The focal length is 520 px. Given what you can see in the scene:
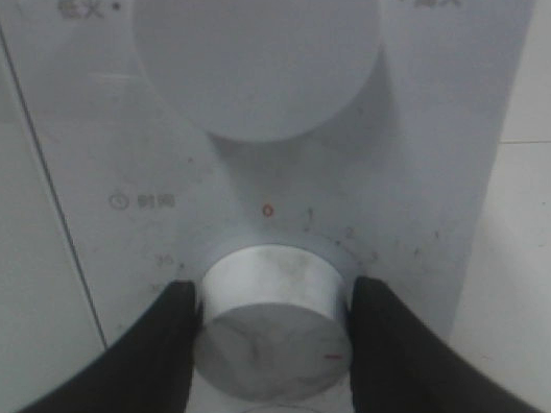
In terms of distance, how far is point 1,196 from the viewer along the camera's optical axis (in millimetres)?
115

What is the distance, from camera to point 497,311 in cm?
27.0

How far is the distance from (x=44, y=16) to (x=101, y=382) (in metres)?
0.062

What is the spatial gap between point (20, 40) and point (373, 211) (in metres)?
0.077

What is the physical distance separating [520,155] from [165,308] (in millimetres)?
355

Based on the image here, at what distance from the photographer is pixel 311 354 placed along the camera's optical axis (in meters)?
0.117

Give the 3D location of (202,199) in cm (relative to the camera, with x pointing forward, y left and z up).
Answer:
(11.4, 1.6, 0.1)

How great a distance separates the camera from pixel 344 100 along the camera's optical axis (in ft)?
0.267

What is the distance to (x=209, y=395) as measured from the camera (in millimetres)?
157

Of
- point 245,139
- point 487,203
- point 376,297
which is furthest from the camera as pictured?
point 487,203

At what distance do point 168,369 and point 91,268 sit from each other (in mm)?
45

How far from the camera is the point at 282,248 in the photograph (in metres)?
0.121

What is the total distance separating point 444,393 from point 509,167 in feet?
1.107

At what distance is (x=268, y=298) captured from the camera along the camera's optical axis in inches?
4.32

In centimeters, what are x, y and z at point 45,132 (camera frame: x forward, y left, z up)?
(10.5, 4.6, 1.5)

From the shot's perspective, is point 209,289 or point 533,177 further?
point 533,177

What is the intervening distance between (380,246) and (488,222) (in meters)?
0.231

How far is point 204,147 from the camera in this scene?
0.106 metres

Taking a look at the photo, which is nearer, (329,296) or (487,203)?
(329,296)

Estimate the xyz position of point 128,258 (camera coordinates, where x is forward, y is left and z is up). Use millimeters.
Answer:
(124, 35, -12)

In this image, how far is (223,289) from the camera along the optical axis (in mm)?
116

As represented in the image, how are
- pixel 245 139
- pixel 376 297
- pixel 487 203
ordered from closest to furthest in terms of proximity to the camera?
1. pixel 245 139
2. pixel 376 297
3. pixel 487 203

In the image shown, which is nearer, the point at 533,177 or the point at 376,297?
the point at 376,297
